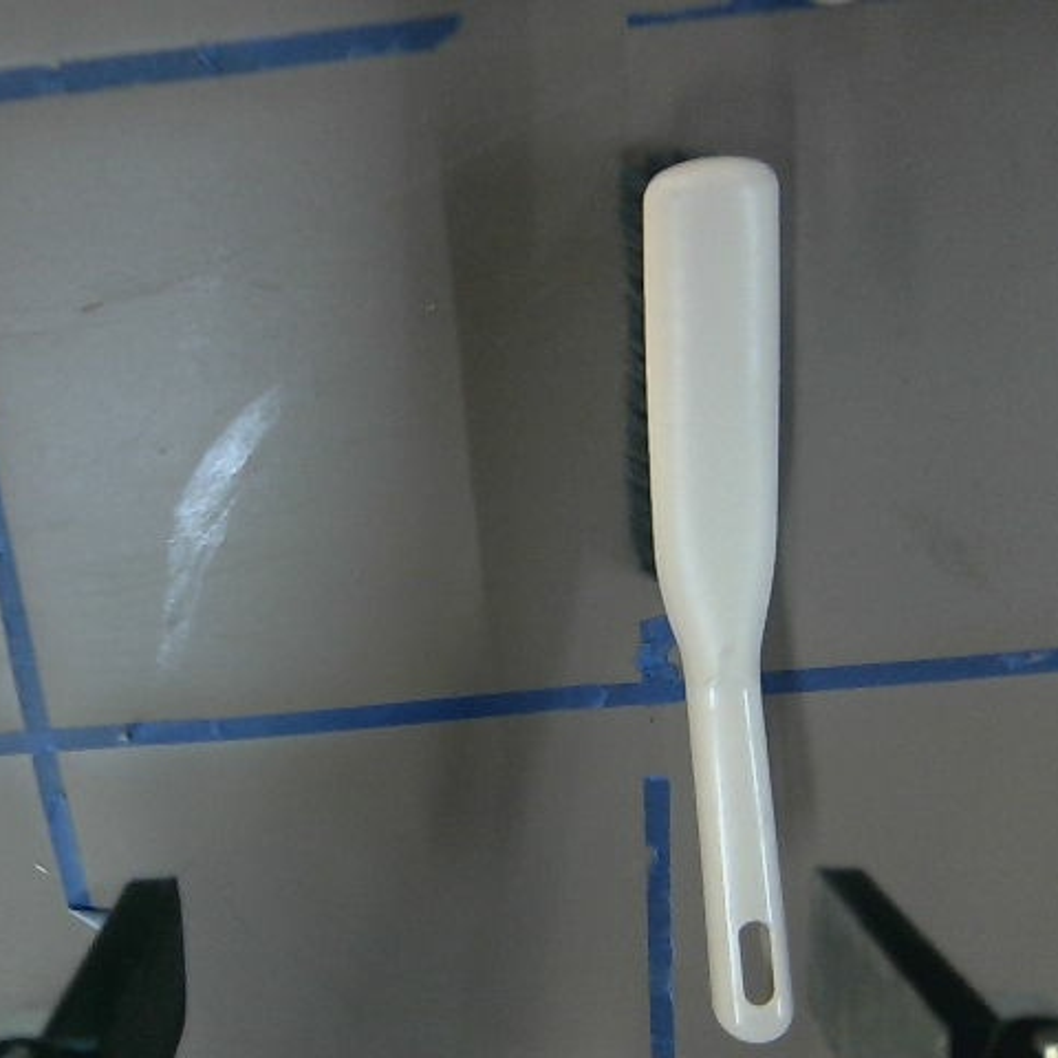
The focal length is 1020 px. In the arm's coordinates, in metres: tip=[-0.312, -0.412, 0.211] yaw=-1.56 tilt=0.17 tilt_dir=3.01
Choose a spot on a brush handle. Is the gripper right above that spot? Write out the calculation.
Brush handle: at (708, 210)
Spot straight below the gripper: (460, 524)
Offset right in the image ≈ 0.070 m
Offset up in the image ≈ 0.106 m
Image right, in the arm's axes = (cos(yaw), sin(yaw)) = (cos(-1.56), sin(-1.56)) = (0.011, -1.000)
Image up, in the arm's axes = (-sin(yaw), cos(yaw)) = (1.000, 0.011)
Move = offset right * image right + offset up * image up = 0.070 * (0.011, -1.000) + 0.106 * (1.000, 0.011) = (0.107, -0.069) m
Goal = tip + move = (-0.312, -0.412) + (0.107, -0.069) = (-0.205, -0.481) m
Distance to move = sqrt(0.107^2 + (-0.069)^2) = 0.127 m
Lined up (within 0.02 m)? 0.127 >= 0.02, so no
